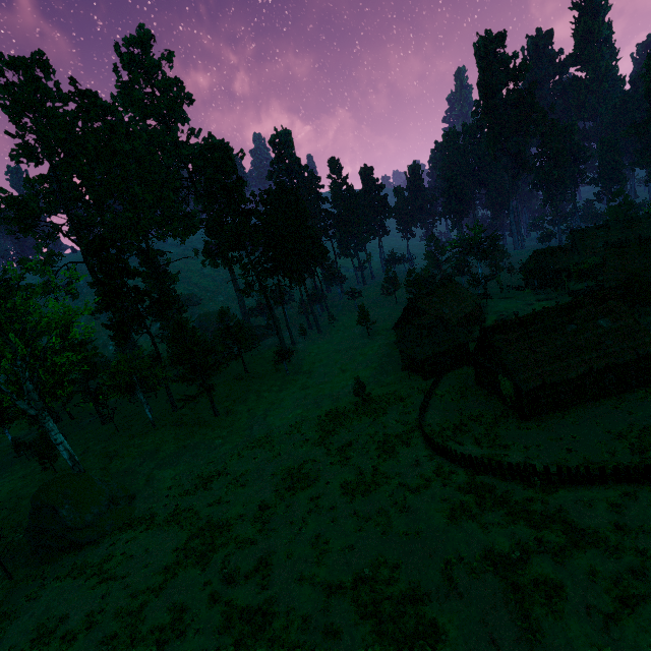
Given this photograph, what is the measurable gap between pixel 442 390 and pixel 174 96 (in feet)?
222

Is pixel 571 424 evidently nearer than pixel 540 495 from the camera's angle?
No

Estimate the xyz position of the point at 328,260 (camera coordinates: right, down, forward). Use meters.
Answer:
(0.59, -15.09, 76.06)

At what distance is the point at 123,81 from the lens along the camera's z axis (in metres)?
57.2

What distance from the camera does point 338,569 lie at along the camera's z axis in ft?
62.0

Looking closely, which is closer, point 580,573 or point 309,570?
point 580,573

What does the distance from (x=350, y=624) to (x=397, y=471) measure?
408 inches

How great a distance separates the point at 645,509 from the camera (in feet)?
51.0

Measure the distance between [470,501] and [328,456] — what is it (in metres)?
13.6

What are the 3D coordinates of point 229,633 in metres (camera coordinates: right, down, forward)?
(-5.02, 16.09, 17.02)

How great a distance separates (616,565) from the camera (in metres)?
13.8

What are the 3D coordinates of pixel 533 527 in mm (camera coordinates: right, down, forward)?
(10515, 10206, 16453)

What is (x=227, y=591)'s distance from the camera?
764 inches

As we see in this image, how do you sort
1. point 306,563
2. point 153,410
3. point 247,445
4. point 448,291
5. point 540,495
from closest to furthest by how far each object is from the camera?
point 540,495 → point 306,563 → point 247,445 → point 153,410 → point 448,291

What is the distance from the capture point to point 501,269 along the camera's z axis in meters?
72.2

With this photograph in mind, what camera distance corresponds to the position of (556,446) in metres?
24.9

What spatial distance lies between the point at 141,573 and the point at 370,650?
1681cm

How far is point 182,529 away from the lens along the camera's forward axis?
2562cm

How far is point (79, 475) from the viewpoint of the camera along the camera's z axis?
1217 inches

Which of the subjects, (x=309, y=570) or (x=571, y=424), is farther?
(x=571, y=424)

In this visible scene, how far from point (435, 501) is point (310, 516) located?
9131mm

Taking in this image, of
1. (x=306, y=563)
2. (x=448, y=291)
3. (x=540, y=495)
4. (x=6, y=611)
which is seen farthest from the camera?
(x=448, y=291)

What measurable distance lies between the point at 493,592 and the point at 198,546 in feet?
63.1
